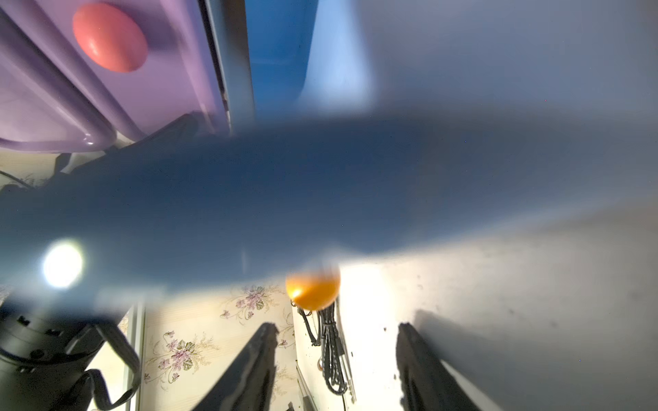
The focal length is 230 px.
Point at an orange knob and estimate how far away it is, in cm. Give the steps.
Position in the image: (110, 37)
Edge pixels: (91, 58), (128, 16)
Size in the image = √((128 - 91)² + (58 - 16)²) = 56 px
True size ≈ 2.3 cm
Distance from the camera = focal length × true size / size in the image = 230 × 2.3 / 56 = 9.4 cm
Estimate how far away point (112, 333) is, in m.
0.148
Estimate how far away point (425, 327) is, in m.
0.088
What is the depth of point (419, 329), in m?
0.093
